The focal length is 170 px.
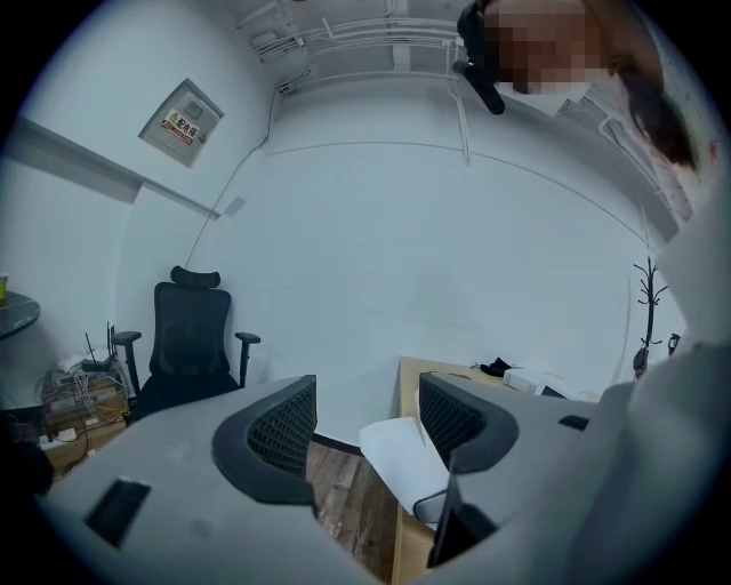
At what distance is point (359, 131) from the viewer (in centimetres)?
103.0

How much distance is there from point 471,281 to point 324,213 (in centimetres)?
95.2

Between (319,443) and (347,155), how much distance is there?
200.8cm

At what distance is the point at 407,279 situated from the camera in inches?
35.75

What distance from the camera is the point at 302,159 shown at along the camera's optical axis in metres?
1.09

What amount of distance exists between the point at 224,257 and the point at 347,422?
1.50m

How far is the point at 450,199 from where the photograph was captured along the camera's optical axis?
2.949 ft

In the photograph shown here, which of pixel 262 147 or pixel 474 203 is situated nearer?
pixel 474 203

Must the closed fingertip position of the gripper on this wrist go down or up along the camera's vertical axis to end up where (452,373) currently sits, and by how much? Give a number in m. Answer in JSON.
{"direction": "down", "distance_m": 0.324}

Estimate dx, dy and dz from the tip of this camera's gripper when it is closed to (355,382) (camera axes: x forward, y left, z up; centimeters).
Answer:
(80.0, 8.3, -46.1)

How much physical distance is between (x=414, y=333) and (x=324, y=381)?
58.9 cm

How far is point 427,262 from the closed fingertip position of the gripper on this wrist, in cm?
87.2

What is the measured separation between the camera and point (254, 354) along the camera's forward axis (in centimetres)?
102.7

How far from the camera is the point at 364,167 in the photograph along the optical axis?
1.00 metres

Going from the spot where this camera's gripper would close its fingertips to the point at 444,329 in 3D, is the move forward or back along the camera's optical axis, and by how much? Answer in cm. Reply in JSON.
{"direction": "forward", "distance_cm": 74.9}

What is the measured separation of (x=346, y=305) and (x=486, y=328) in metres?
0.78

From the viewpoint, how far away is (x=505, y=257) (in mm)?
829

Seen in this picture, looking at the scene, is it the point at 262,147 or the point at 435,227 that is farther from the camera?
the point at 262,147

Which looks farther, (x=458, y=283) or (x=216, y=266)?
(x=216, y=266)

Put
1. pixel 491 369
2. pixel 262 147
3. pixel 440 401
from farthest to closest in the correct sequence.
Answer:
1. pixel 262 147
2. pixel 491 369
3. pixel 440 401

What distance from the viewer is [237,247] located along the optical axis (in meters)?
1.12

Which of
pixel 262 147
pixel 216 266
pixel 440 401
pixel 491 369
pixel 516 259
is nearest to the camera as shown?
pixel 440 401

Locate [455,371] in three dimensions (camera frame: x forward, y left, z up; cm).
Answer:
(72.9, -40.9, -38.3)

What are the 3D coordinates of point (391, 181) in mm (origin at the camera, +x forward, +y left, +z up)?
(962, -138, 687)

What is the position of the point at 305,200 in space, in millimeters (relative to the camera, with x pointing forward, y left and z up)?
(1045, 427, 613)

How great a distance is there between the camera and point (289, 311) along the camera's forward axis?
1.00m

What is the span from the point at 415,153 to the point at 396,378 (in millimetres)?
1407
